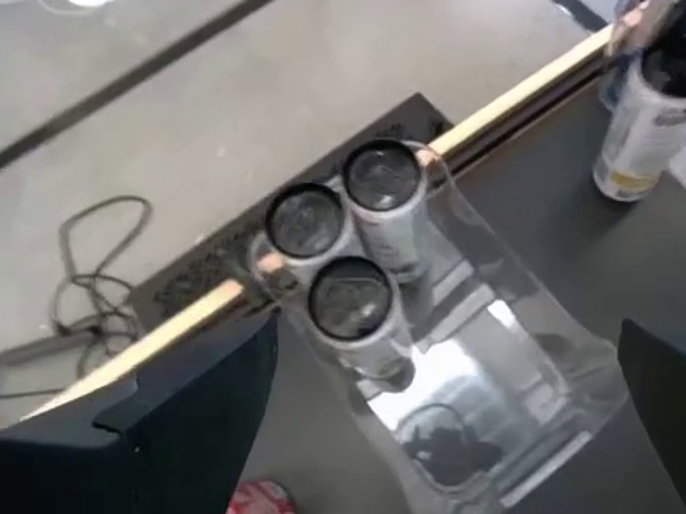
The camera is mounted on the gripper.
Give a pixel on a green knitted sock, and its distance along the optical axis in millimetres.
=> I'd need a view that shows the green knitted sock, and this one doesn't.
Say the depth of the point at <610, 390>. Report lengths in millimetres.
=> 397 mm
Can you see a silver can? Return a boolean.
=> True
